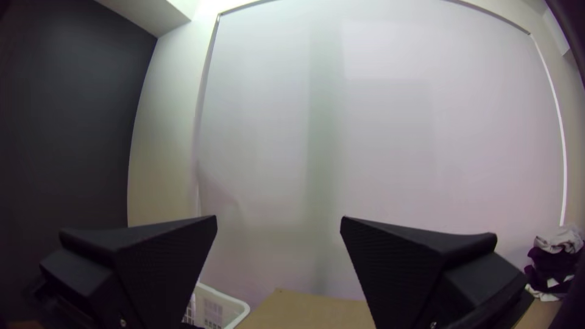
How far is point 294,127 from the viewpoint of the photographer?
0.731 meters

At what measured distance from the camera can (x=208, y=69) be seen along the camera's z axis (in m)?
0.877

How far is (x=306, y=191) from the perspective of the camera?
0.706 metres

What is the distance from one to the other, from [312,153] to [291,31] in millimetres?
530

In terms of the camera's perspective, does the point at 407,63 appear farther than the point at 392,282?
Yes

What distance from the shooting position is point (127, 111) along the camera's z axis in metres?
0.970

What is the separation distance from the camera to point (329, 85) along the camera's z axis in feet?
2.286

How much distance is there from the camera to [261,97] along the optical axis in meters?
0.778

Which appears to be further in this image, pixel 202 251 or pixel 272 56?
pixel 272 56

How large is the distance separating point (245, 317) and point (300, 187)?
452 mm

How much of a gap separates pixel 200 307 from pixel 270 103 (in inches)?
31.00

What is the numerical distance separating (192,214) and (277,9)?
1.016 meters

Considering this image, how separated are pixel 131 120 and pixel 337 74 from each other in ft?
3.729

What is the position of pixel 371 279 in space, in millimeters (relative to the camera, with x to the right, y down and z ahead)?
(41, 48, 76)

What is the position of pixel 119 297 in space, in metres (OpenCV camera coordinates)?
(-0.043, 0.035, 0.037)

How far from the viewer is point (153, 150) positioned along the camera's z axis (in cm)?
94.8

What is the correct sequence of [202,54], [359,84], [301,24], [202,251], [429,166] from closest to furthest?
[202,251], [429,166], [359,84], [301,24], [202,54]

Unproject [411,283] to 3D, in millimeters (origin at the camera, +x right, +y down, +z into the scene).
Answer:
(44, 38, 52)

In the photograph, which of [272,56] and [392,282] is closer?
[392,282]

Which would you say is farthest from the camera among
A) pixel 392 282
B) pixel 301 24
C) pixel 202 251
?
pixel 301 24

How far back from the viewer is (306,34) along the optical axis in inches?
28.82

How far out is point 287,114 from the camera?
74.2 cm

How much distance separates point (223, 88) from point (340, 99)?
49.1cm
